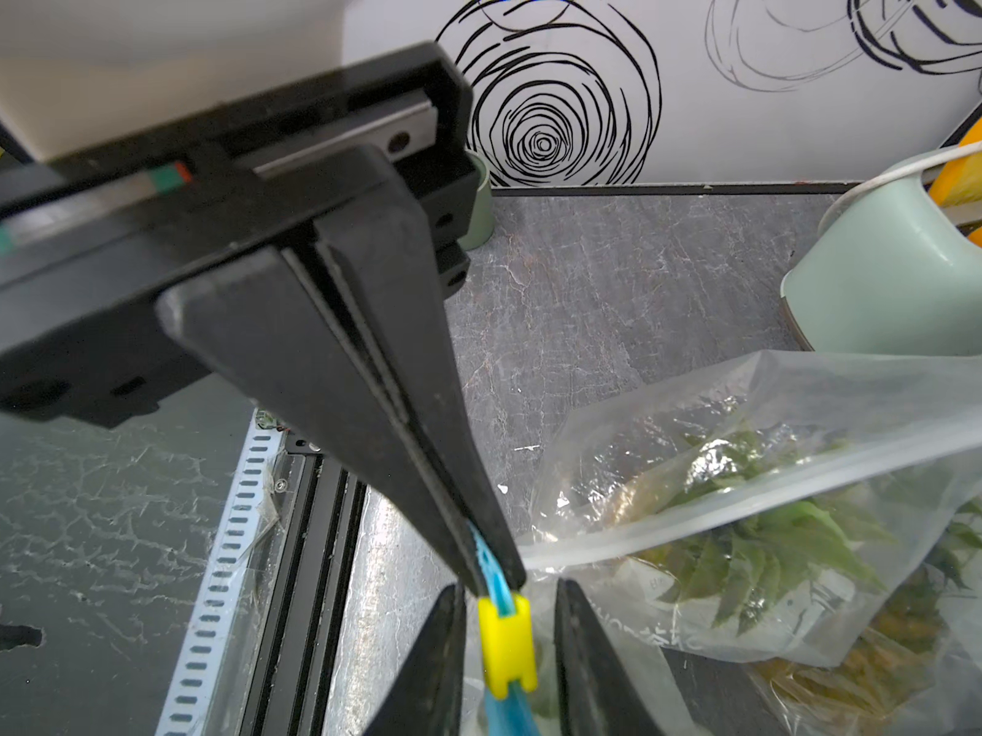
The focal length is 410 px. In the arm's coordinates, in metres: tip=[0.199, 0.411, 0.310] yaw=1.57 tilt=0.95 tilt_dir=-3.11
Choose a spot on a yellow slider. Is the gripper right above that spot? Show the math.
Yellow slider: at (507, 644)
Spot straight below the gripper: (512, 600)
Gap right in the picture ≈ -0.001 m
Gap up in the picture ≈ -0.007 m
Picture right, in the arm's axes = (cos(yaw), sin(yaw)) = (cos(1.57), sin(1.57)) = (0.001, 1.000)
Picture up, in the arm's axes = (-sin(yaw), cos(yaw)) = (-1.000, 0.001)
Move = gap right × picture right + gap up × picture up = -0.001 × (0.001, 1.000) + (-0.007) × (-1.000, 0.001) = (0.007, -0.001) m
Goal = tip + move = (0.199, 0.411) + (0.007, -0.001) = (0.206, 0.410) m
Length of the move = √(0.007² + (-0.001)²) = 0.007 m
Lined up (within 0.02 m)? 0.007 < 0.02, so yes
